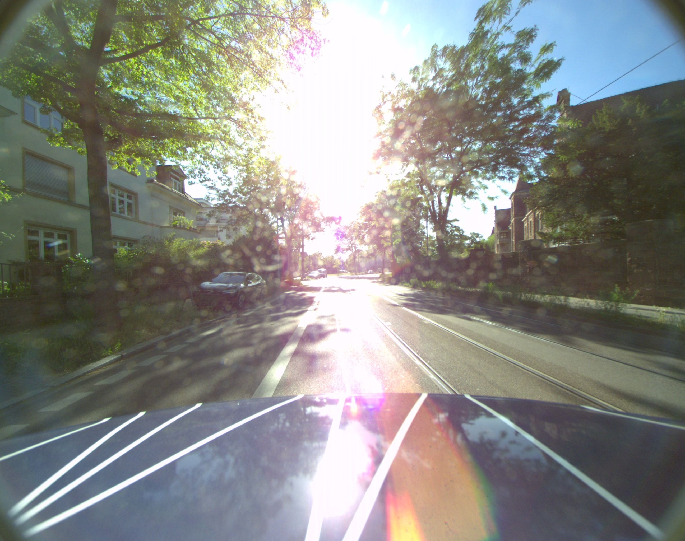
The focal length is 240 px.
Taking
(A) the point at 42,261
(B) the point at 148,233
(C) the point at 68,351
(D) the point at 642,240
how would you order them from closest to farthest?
(C) the point at 68,351 → (D) the point at 642,240 → (A) the point at 42,261 → (B) the point at 148,233

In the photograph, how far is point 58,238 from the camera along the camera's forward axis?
12.0 m

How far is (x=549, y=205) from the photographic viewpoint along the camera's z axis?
45.2 feet

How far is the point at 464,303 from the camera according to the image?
456 inches

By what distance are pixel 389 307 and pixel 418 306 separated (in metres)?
1.61

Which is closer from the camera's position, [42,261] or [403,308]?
[403,308]

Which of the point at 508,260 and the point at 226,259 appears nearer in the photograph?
the point at 508,260

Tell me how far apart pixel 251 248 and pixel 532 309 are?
1058 inches

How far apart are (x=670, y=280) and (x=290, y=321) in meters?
12.0

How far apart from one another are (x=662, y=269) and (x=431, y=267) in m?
17.8

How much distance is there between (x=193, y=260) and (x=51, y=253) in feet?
21.8

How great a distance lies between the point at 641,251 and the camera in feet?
26.1

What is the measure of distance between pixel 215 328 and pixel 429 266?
22.3m

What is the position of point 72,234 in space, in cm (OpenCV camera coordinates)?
(-1396, -198, 1235)

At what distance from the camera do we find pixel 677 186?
416 inches

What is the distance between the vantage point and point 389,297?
14.4m

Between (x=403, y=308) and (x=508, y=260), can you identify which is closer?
(x=403, y=308)

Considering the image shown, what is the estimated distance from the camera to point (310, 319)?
333 inches

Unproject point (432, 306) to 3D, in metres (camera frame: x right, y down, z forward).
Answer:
(4.07, 1.51, 11.04)

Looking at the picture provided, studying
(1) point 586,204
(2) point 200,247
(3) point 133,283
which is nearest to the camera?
(3) point 133,283

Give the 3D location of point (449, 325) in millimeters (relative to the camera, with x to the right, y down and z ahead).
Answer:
(3058, 1525, 6982)

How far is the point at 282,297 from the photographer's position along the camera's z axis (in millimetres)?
15807

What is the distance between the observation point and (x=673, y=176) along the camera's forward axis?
10500 millimetres
